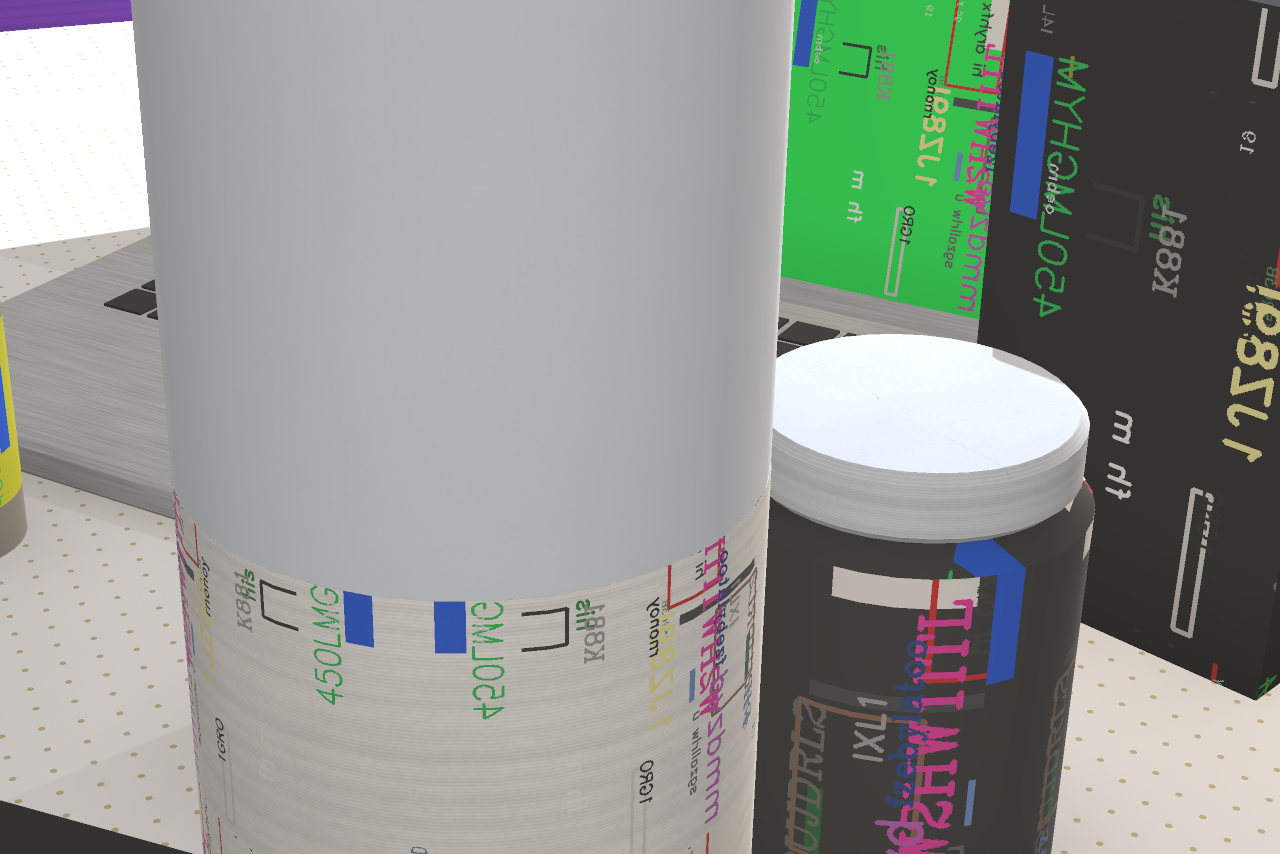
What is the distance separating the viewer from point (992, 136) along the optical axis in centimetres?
69.8

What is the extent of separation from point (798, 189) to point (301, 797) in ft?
1.533

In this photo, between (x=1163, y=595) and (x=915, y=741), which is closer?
(x=915, y=741)

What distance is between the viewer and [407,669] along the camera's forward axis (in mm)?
282

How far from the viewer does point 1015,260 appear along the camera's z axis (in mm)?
554

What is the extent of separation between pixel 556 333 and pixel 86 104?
2.496 feet

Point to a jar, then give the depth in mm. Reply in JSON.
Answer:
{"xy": [919, 599], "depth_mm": 405}

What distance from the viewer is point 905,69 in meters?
0.707

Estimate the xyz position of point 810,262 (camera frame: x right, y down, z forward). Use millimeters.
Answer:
(59, -57, 737)

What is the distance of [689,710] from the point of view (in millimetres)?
301

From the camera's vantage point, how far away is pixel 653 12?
0.251 m

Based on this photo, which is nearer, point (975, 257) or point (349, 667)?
point (349, 667)

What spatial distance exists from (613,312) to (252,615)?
0.068 meters

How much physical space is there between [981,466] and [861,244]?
333 millimetres

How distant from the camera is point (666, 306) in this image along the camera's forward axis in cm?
26.9

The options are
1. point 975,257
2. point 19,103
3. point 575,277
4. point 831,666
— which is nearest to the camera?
point 575,277

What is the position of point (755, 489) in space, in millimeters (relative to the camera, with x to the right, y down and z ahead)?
(16, 9, 301)

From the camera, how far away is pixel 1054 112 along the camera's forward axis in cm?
53.2
